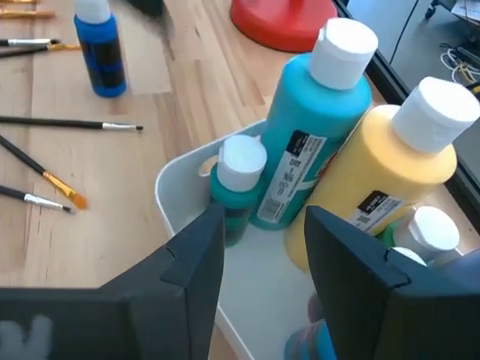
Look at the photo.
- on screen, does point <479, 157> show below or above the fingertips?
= above
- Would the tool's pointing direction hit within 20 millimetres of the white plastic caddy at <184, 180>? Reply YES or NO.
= NO
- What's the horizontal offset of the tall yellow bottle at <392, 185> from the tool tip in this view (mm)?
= right by 61
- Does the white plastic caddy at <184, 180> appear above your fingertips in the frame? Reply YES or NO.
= YES
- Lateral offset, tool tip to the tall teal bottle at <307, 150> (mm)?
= right by 27
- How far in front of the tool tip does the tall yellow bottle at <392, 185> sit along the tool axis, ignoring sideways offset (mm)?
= 45
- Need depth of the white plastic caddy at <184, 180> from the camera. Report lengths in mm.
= 218
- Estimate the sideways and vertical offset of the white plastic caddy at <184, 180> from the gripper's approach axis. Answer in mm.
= left by 48, then down by 20
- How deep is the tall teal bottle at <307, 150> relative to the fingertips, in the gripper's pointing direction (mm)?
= 79
